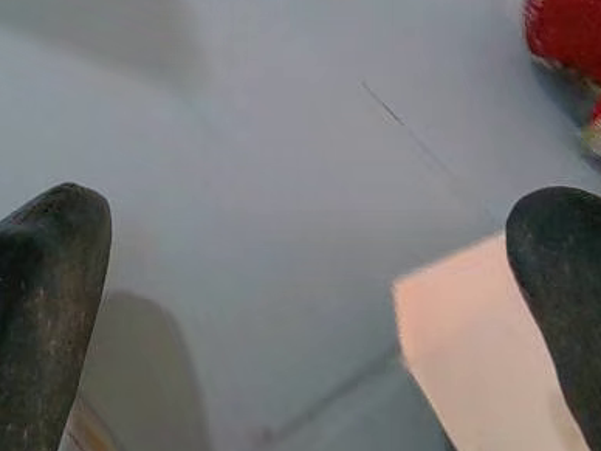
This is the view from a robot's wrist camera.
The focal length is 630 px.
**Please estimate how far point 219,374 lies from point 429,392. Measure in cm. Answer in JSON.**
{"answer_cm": 3.5}

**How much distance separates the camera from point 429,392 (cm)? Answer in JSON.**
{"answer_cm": 10.8}

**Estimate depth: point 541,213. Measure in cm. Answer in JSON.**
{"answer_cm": 9.8}

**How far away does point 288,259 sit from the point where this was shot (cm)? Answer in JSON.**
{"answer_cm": 13.1}

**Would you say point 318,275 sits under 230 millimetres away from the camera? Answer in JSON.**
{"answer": true}

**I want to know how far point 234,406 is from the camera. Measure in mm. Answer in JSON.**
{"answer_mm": 109}

